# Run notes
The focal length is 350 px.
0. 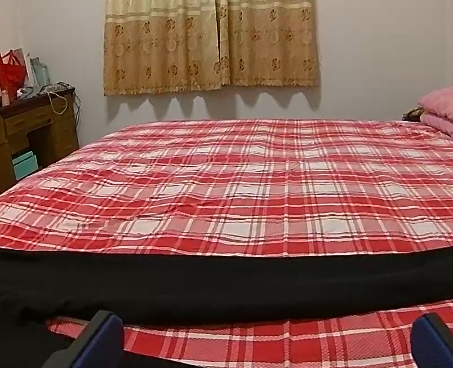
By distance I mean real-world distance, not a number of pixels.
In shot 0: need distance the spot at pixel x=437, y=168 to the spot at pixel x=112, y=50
7.5 feet
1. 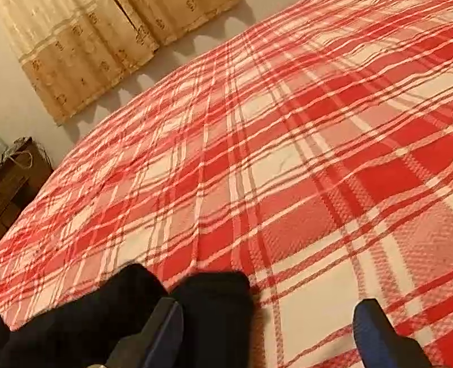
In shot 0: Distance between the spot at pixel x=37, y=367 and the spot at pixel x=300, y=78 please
7.3 feet
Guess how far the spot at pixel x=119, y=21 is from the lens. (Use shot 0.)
7.4 feet
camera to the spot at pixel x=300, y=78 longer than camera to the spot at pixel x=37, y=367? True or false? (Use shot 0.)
True
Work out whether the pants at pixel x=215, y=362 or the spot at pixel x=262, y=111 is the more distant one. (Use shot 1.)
The spot at pixel x=262, y=111
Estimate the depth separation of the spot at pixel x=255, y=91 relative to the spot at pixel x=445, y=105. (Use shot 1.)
0.9 feet
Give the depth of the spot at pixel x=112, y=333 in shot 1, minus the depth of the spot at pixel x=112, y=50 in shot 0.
-7.1 feet
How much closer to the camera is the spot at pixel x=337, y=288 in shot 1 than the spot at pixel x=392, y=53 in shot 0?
6.2 feet
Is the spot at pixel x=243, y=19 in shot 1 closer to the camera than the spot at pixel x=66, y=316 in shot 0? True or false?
False
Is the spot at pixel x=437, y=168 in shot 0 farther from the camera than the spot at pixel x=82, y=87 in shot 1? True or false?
False
